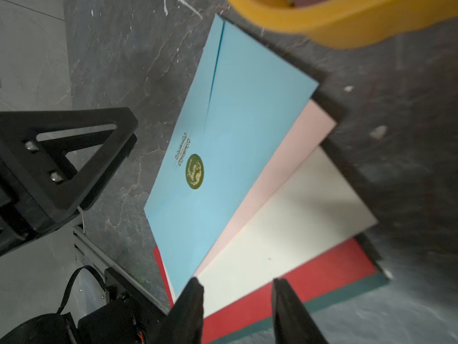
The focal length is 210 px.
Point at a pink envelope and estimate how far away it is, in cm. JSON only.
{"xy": [314, 124], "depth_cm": 12.6}
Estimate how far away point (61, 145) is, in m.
0.138
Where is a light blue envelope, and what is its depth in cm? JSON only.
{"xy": [250, 93], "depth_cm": 15.5}
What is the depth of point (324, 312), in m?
0.138
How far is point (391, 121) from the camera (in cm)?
10.7
